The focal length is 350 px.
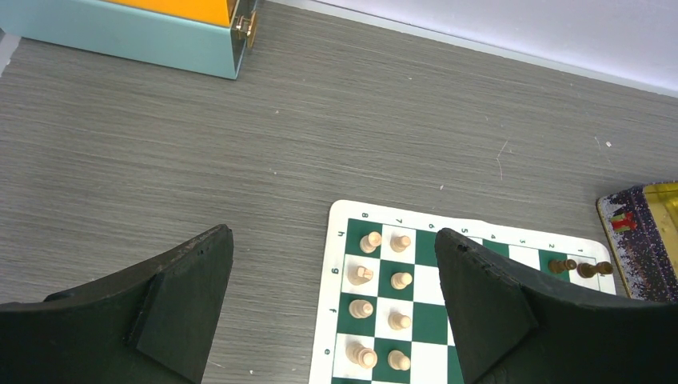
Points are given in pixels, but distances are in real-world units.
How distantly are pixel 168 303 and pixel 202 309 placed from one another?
0.025m

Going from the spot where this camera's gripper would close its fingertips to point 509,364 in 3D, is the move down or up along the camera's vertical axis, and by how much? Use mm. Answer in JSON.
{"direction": "down", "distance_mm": 24}

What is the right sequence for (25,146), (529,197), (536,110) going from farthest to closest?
(536,110), (529,197), (25,146)

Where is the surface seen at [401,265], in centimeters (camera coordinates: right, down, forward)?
(6.4, 7.2, 35.1)

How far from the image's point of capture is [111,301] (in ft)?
0.234

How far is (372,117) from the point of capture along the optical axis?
0.403m

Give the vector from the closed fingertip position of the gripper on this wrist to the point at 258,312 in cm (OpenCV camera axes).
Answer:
(-7.1, 9.0, 16.4)

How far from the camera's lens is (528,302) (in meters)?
0.076

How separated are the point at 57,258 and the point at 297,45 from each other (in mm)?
329

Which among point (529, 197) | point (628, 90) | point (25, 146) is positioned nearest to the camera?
point (25, 146)

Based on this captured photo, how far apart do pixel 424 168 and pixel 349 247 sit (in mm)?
128

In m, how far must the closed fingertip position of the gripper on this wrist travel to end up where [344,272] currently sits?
0.198

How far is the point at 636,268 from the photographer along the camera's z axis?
37.8 centimetres

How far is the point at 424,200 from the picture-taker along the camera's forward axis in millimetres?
381

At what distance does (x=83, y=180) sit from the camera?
322mm

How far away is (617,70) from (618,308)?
0.609 meters

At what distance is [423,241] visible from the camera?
0.364 metres

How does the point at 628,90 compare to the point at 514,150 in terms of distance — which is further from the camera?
the point at 628,90

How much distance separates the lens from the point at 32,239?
298 millimetres

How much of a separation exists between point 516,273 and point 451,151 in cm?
33.5

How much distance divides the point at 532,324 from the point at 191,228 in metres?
0.311

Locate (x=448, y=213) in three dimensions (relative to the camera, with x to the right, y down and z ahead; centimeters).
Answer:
(12.1, 2.1, 38.1)

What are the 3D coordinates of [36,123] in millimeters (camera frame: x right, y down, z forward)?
(-293, -68, 331)

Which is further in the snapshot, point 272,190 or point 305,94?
point 305,94

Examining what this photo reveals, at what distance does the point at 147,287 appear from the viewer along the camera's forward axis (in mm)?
84

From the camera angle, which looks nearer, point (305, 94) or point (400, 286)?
point (400, 286)

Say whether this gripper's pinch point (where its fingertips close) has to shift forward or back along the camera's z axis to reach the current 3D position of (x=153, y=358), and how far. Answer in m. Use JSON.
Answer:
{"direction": "back", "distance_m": 0.063}
